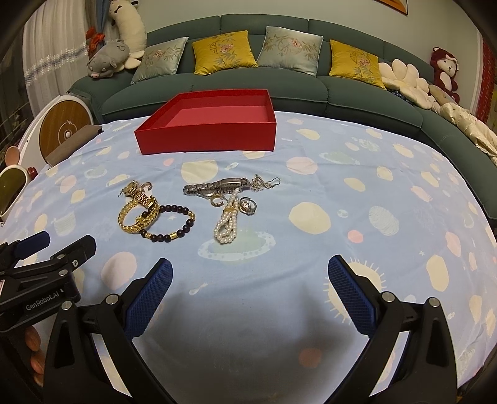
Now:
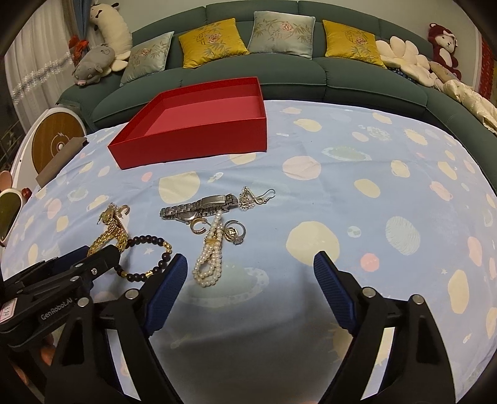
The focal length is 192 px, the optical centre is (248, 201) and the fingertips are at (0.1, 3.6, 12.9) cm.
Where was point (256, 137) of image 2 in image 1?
[265, 138]
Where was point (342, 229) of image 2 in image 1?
[333, 211]
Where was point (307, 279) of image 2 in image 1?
[307, 243]
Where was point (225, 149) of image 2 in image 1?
[238, 146]
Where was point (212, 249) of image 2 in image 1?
[230, 216]
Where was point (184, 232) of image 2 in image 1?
[204, 204]
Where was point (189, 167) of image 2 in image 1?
[208, 157]
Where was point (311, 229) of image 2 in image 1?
[308, 208]
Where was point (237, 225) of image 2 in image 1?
[249, 201]
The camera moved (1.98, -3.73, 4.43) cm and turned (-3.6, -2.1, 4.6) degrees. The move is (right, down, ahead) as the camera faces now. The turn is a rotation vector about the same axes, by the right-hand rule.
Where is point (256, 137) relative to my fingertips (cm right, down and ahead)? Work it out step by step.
In image 1: (265, 138)
Lens distortion: too large to triangulate
Depth by eye ≈ 23.3 cm
Right of the camera ≈ 0.9 cm
Down from the camera ≈ -8.1 cm
From the fingertips = (right, down, depth) - fingertips = (0.9, -8.1, 23.3) - (0.1, 3.6, 12.9) = (0.8, -11.7, 10.4) cm
Would the fingertips close on that exact spot? no
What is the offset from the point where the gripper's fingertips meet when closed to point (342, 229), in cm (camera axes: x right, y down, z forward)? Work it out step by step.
In image 1: (333, 211)
Lens distortion: too large to triangulate
Depth by eye ≈ 16.4 cm
Right of the camera ≈ 8.9 cm
Down from the camera ≈ 2.7 cm
From the fingertips = (right, down, depth) - fingertips = (8.9, 2.7, 16.4) - (0.1, 3.6, 12.9) = (8.8, -0.9, 3.5) cm
Would the fingertips close on that exact spot? no
